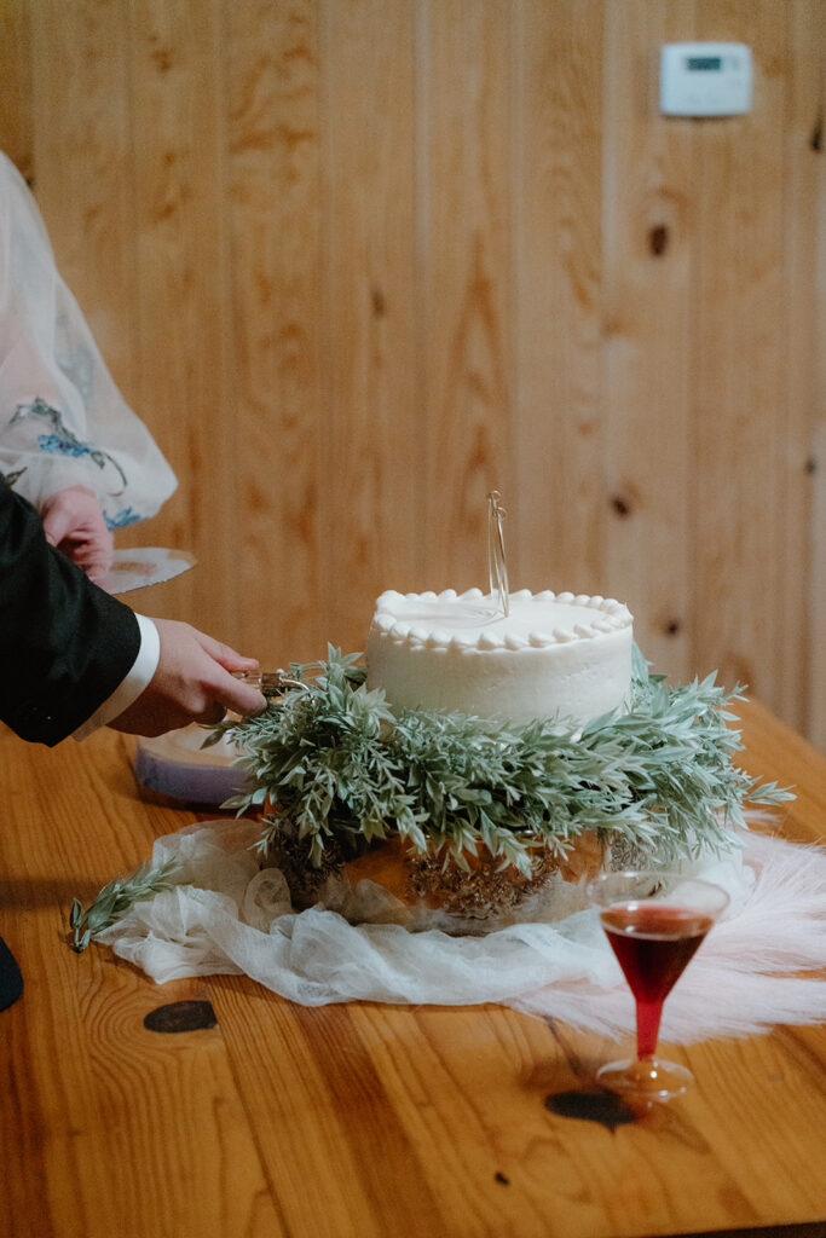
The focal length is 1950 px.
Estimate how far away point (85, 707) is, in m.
1.462
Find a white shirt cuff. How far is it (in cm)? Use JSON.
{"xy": [130, 681], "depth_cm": 146.0}
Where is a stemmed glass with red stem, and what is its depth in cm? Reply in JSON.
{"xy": [653, 961], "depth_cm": 123.1}
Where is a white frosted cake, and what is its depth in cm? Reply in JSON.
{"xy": [503, 654], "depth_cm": 143.1}
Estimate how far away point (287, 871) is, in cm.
147.7
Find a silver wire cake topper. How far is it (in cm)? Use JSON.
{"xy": [498, 551], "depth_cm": 155.0}
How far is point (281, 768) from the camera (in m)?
1.443
